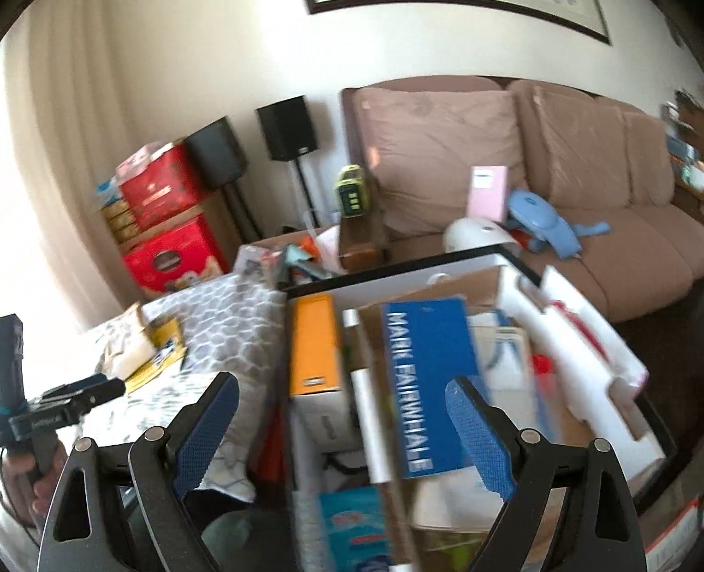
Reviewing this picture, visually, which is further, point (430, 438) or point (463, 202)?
point (463, 202)

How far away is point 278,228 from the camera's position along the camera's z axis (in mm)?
1180

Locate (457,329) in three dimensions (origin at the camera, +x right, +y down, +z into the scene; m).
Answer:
(0.084, 0.034, 0.213)

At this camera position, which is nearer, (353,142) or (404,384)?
(404,384)

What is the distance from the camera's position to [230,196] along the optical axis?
100.9 cm

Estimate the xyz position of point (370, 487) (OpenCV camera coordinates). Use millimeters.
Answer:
(16, 157, 182)

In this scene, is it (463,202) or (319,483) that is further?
(463,202)

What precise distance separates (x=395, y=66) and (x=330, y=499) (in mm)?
1259

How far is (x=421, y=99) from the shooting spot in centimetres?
76.7

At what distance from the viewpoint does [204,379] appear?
11.97 inches

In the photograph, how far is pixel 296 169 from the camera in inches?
38.54

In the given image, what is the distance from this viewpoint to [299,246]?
0.87 meters

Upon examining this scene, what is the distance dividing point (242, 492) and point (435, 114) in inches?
39.54

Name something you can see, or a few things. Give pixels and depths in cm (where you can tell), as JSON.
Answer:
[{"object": "black-rimmed box", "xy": [442, 263], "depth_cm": 33.7}, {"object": "blue book", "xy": [423, 355], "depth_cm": 20.0}, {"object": "brown sofa", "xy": [580, 175]}, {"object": "blue toy", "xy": [543, 221], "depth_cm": 61.9}, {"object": "pink box", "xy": [488, 191], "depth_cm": 71.2}, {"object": "white tube", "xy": [372, 424], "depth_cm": 16.7}]

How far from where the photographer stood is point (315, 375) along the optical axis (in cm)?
21.4

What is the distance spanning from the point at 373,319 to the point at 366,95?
2.771 ft

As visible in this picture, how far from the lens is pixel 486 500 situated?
0.388 feet

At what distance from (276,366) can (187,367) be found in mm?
127
